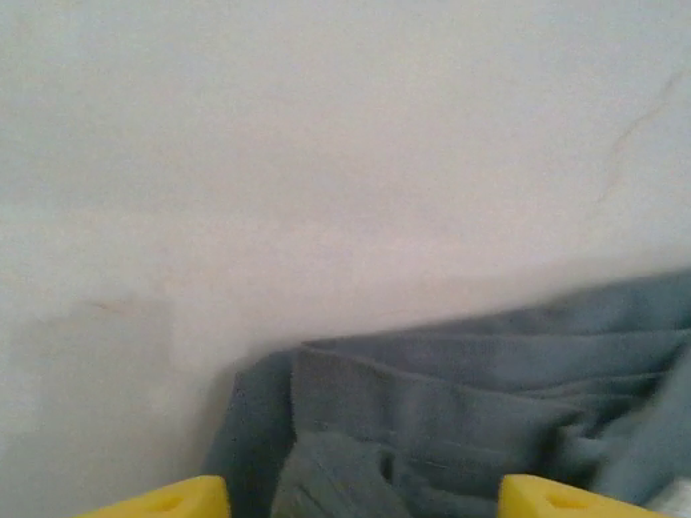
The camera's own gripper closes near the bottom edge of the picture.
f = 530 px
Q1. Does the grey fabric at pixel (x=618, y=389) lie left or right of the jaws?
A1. Right.

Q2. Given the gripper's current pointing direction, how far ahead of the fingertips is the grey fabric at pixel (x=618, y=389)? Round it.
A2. About 6 cm.

